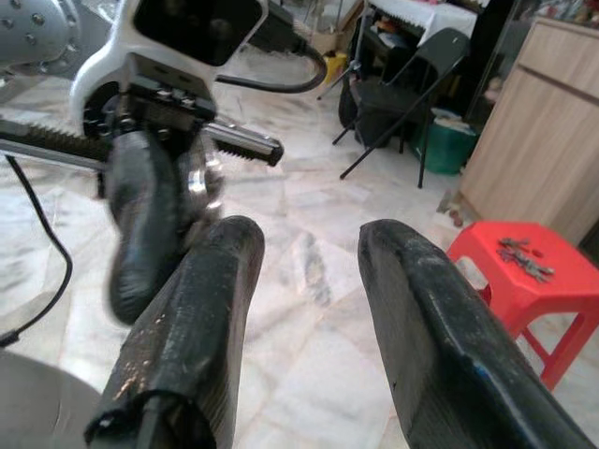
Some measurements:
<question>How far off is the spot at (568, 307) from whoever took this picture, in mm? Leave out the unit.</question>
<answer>848</answer>
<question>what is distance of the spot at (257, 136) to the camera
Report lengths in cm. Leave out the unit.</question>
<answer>19.4</answer>
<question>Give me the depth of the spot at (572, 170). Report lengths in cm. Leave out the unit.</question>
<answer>123.7</answer>
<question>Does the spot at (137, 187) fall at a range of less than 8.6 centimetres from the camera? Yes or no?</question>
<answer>no</answer>
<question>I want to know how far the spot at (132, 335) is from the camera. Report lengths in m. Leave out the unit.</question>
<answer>0.063</answer>
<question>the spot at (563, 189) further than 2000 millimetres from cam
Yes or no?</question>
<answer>no</answer>
